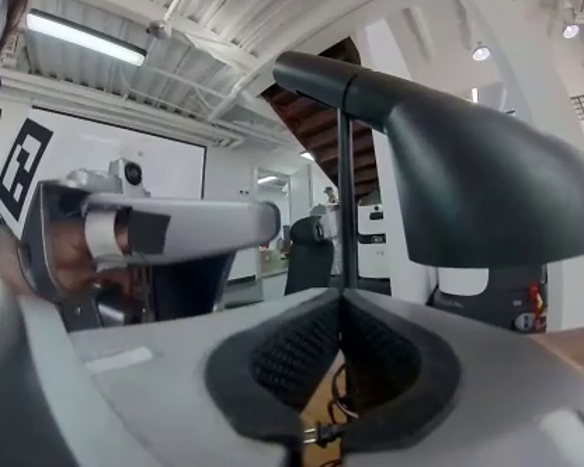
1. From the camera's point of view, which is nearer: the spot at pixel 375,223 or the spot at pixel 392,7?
spot at pixel 392,7
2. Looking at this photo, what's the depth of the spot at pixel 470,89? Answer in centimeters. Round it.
376
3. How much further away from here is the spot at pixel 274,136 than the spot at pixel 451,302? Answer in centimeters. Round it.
212
